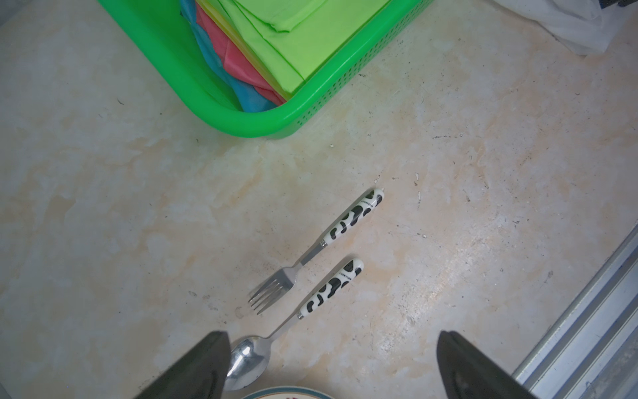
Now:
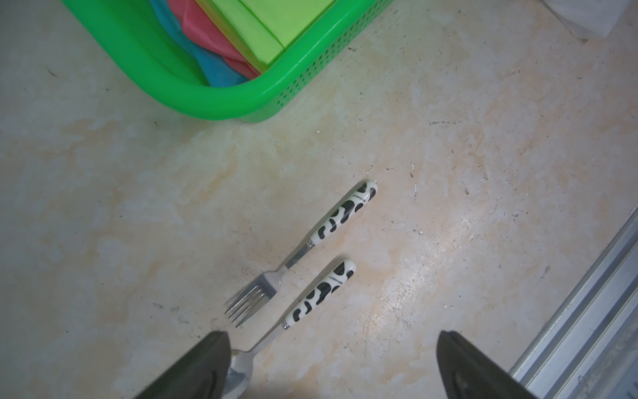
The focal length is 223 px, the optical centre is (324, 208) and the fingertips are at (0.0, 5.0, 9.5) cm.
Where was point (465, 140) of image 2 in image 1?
[466, 153]
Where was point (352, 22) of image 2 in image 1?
[361, 55]
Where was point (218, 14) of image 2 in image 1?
[252, 54]
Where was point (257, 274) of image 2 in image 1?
[276, 269]
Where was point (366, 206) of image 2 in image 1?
[373, 211]
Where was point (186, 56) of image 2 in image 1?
[224, 86]
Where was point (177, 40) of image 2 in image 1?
[217, 74]
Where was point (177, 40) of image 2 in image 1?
[217, 73]
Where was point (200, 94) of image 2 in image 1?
[238, 117]
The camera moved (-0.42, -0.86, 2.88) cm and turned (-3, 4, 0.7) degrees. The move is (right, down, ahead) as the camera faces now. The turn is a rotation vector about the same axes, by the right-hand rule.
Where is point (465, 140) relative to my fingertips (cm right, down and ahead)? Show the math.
In image 1: (466, 153)
Lens distortion: small
Without the rotation = (466, 153) rotated by (3, -4, -0.7) degrees = (446, 141)
Shift in x = 446 - 465 = -19 px
Pixels from centre = 446 - 324 = 122 px
Depth = (focal length * move right - pixels from centre * move ahead) / shift = (223 * (-0.42) - 122 * 2.88) / (-19) = (-93.66 - 351.36) / (-19) = -445.02 / (-19) = 23.4 cm
Right of the camera ≈ 14.8 cm
Down from the camera ≈ -6.6 cm
From the fingertips = (right, down, depth) - fingertips = (14.8, -6.6, 23.4) - (0.0, 5.0, 9.5) = (14.8, -11.6, 13.9) cm
Would closing now pinch that exact spot? no
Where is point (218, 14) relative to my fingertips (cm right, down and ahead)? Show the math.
In image 1: (252, 54)
Lens distortion: small
Without the rotation = (252, 54) rotated by (3, -4, -0.7) degrees = (229, 33)
Shift in y = 33 - 14 = 19 px
Pixels from centre = 33 - 208 = -175 px
Depth = (focal length * move down - pixels from centre * move ahead) / shift = (223 * (-0.86) - (-175) * 2.88) / 19 = (-191.78 - (-504)) / 19 = 312.22 / 19 = 16.4 cm
Right of the camera ≈ -7.9 cm
Down from the camera ≈ -13.4 cm
From the fingertips = (right, down, depth) - fingertips = (-7.9, -13.4, 16.4) - (0.0, 5.0, 9.5) = (-7.9, -18.4, 6.9) cm
Would closing now pinch that exact spot? no
